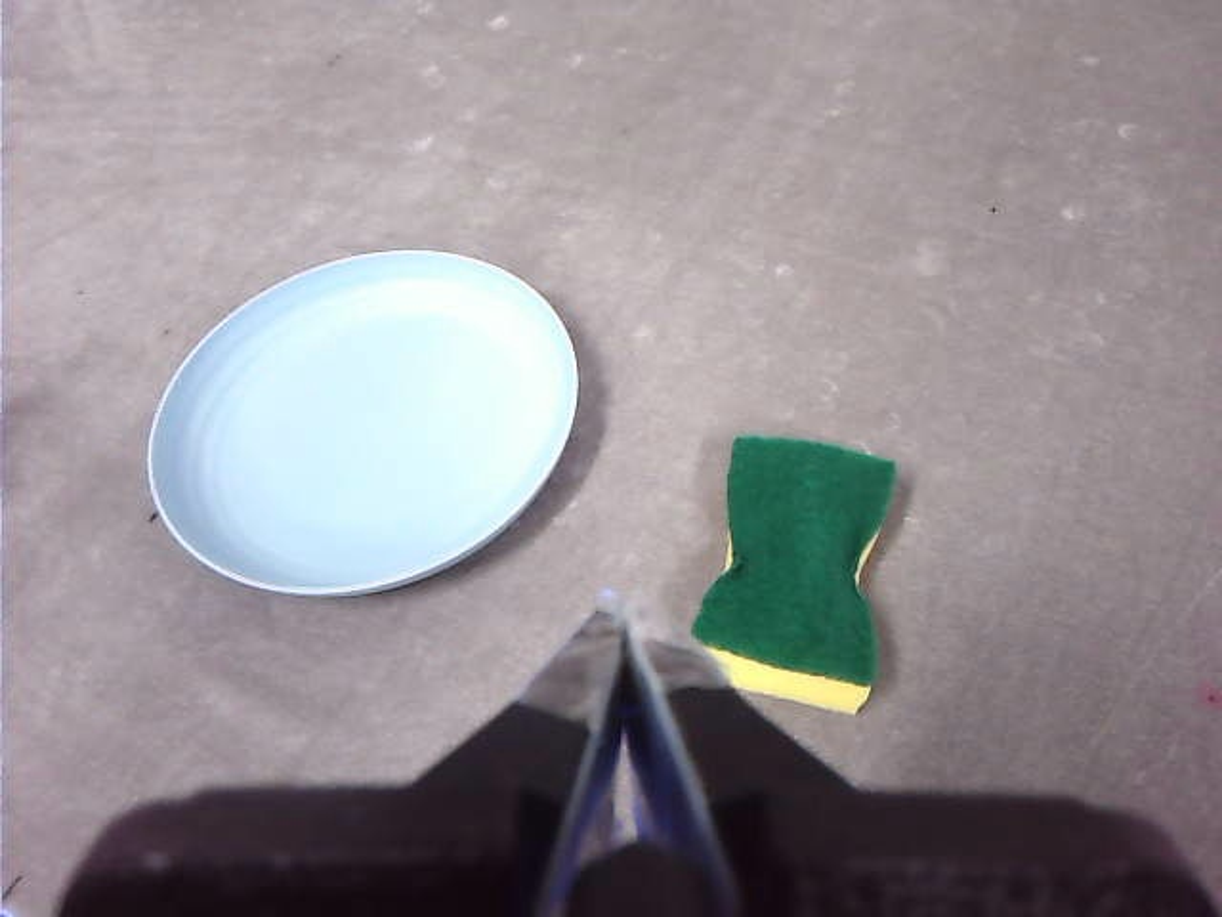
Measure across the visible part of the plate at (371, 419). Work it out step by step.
Actual size: about 19.6 cm
Opposite edges: (166, 523), (562, 324)
Size in pixels = sqrt((562 - 166)^2 + (523 - 324)^2) = 443 px
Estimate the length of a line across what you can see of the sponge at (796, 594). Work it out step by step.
Actual size: about 10.2 cm
Opposite edges: (774, 694), (829, 446)
Size in pixels = sqrt((829 - 774)^2 + (694 - 446)^2) = 254 px
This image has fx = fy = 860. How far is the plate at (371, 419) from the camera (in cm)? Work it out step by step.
Distance = focal length * actual size / size in pixels = 860 * 19.6 / 443 = 38.0 cm
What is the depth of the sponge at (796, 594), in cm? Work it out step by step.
Distance = focal length * actual size / size in pixels = 860 * 10.2 / 254 = 34.5 cm
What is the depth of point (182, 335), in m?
0.47
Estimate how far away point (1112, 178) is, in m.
0.48
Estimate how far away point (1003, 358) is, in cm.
41.7
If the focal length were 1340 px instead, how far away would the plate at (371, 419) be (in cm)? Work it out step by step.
Distance = focal length * actual size / size in pixels = 1340 * 19.6 / 443 = 59.3 cm
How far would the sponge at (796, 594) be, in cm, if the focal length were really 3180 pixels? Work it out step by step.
Distance = focal length * actual size / size in pixels = 3180 * 10.2 / 254 = 127.7 cm
